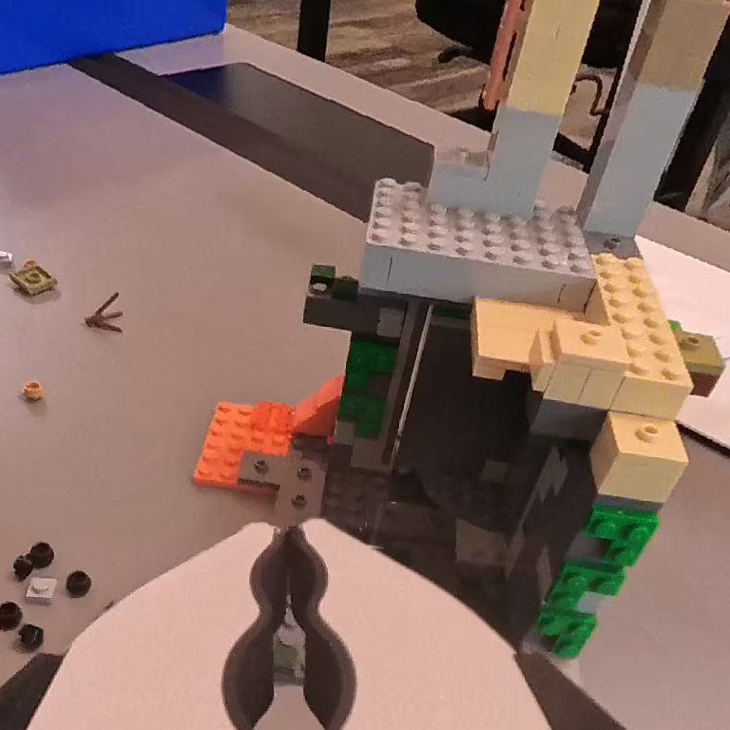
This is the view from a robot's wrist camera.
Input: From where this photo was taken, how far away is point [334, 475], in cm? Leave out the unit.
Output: 28.4
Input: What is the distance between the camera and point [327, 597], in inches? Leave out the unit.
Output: 4.0
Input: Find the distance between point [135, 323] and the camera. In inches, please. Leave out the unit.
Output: 14.3
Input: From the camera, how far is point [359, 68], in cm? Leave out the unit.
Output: 360.1
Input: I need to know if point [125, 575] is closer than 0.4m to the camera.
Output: Yes
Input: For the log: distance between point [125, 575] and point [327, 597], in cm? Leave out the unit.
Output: 15.7
